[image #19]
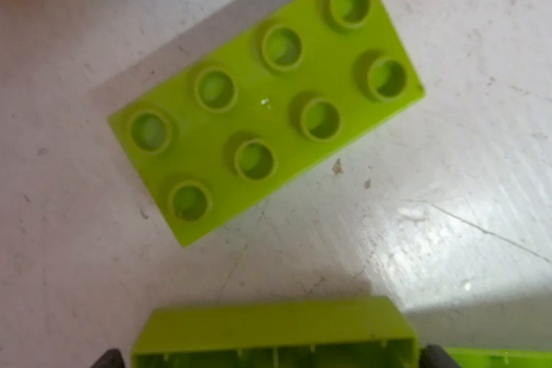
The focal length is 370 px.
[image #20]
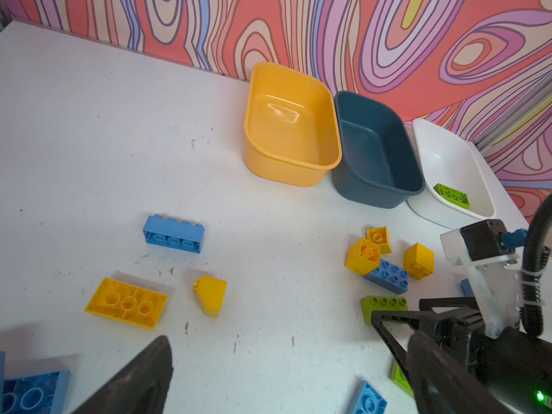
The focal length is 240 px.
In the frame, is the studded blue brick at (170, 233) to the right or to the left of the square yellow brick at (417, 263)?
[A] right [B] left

[B] left

